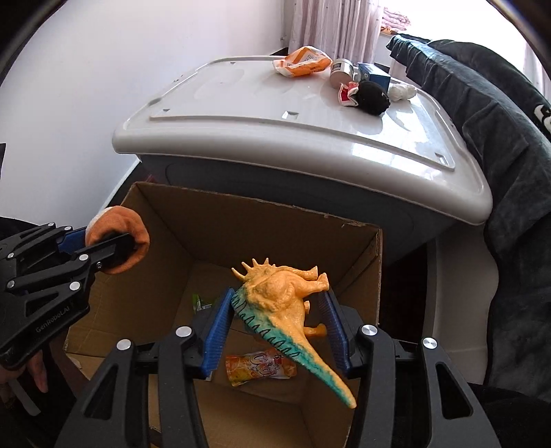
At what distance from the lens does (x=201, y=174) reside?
306mm

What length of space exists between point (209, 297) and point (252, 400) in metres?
0.26

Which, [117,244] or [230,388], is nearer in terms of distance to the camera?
[117,244]

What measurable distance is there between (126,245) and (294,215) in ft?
0.58

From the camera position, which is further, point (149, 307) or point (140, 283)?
point (149, 307)

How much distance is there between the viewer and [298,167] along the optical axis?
21.4 cm

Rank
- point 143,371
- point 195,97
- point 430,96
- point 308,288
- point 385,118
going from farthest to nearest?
point 430,96 → point 195,97 → point 385,118 → point 308,288 → point 143,371

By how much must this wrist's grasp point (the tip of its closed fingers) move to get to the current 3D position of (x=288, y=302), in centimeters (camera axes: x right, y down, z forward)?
(0.4, -0.8, -3.7)

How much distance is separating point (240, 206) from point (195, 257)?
0.30 metres

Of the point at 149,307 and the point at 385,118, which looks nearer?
the point at 385,118

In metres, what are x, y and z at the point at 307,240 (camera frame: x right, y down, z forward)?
(0.039, 0.001, 0.278)

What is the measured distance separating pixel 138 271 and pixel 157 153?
20.2 centimetres

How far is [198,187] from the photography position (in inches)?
13.44

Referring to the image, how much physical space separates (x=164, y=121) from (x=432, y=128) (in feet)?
1.51

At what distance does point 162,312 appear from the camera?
39.6 cm

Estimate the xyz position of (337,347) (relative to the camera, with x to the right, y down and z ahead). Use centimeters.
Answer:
(2.4, 4.5, 7.7)

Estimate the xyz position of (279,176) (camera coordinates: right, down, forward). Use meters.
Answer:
(0.002, -0.080, 0.266)

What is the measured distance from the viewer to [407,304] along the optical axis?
42.8 cm

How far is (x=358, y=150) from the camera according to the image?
21.3 cm

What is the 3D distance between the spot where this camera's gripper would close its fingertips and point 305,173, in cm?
14.0

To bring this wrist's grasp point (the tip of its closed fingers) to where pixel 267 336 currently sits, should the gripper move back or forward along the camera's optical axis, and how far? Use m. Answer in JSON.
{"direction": "back", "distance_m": 0.047}

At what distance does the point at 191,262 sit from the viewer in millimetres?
494

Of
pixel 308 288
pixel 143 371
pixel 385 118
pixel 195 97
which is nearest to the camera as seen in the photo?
pixel 143 371

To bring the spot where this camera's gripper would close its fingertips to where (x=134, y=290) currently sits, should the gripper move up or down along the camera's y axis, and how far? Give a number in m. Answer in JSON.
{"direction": "down", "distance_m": 0.053}

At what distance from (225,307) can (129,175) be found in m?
0.74

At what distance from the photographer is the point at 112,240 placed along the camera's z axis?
0.370 feet

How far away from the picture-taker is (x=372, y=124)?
9.82 inches
